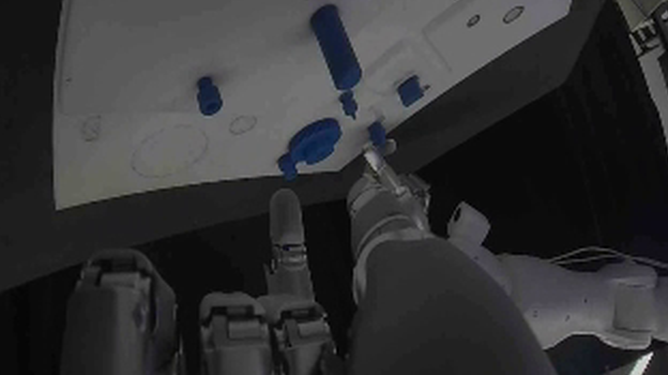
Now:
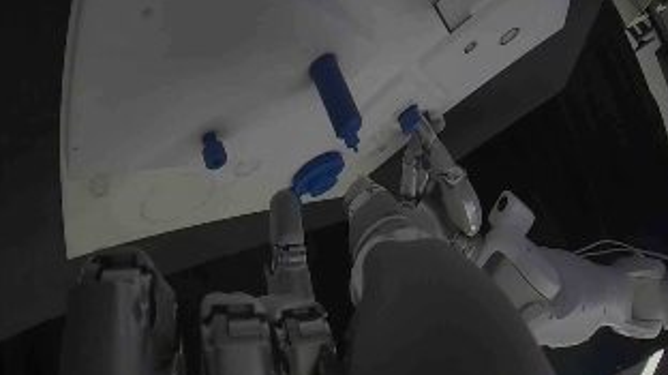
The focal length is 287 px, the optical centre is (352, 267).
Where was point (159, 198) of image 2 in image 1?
[152, 150]
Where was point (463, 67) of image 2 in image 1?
[466, 42]
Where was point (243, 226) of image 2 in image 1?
[236, 191]
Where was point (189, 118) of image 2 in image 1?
[186, 62]
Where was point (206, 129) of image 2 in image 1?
[203, 74]
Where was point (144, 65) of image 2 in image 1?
out of view
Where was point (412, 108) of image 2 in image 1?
[413, 79]
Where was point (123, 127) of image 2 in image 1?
[118, 62]
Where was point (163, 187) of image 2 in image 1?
[156, 138]
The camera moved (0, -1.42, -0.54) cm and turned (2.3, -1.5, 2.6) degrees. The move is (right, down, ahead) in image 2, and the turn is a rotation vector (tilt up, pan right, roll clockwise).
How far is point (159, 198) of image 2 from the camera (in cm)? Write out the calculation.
Same point in image 1: (152, 150)
Lens distortion: too large to triangulate
Depth ≈ 19.6 cm
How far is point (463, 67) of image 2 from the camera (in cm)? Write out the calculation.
Same point in image 1: (466, 42)
Lens distortion: too large to triangulate
Depth ≈ 25.7 cm
